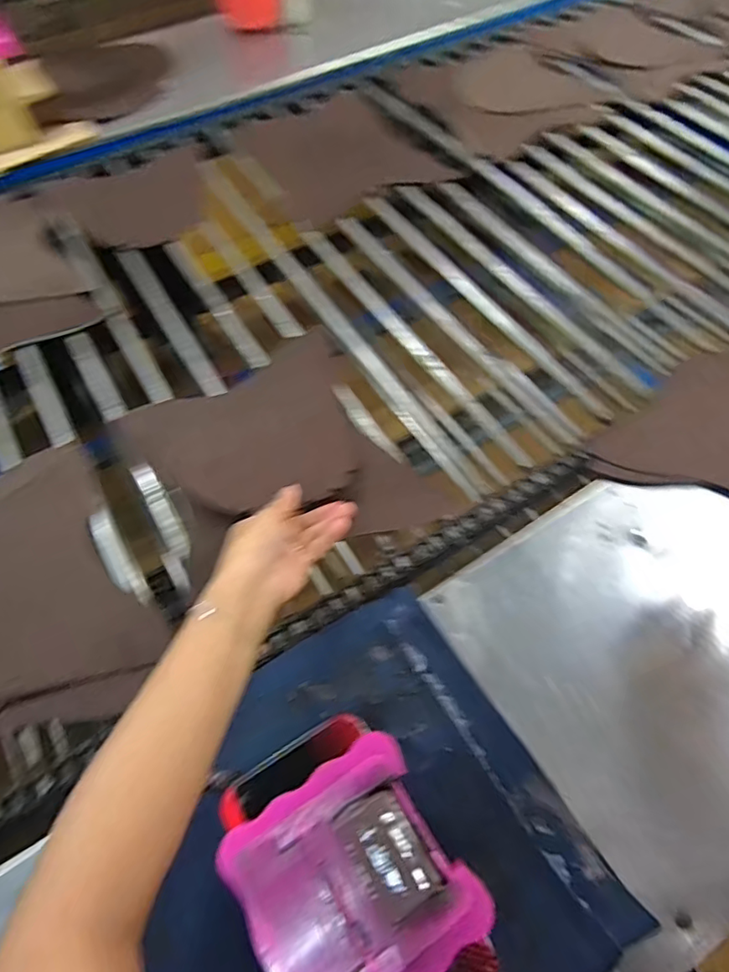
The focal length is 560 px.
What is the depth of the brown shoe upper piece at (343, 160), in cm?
87.9
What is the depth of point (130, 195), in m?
0.83
